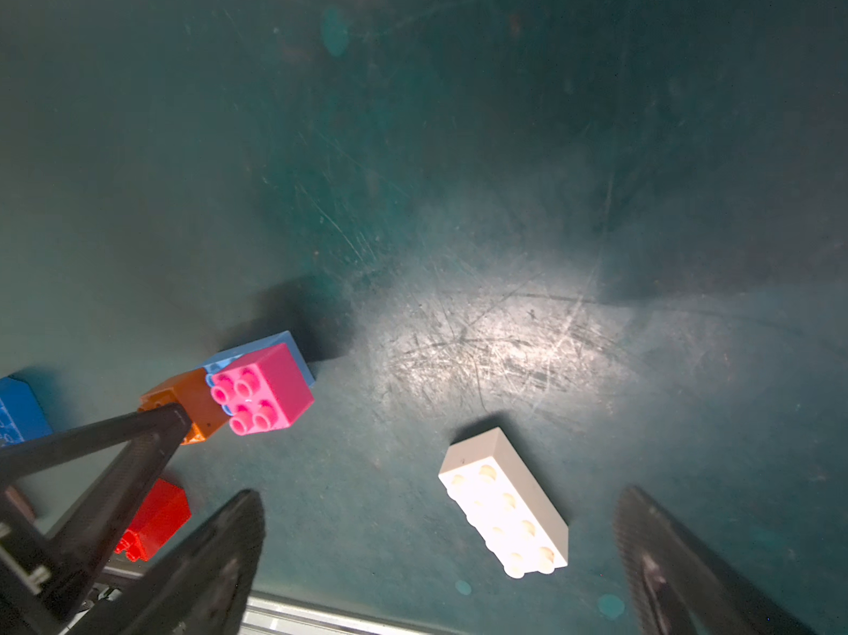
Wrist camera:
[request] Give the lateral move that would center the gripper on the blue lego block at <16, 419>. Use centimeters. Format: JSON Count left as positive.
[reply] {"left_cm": 36.8}
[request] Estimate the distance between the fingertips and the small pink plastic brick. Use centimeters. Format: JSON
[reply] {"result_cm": 10.5}
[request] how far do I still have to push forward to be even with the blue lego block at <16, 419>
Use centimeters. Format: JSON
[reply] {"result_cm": 18.1}
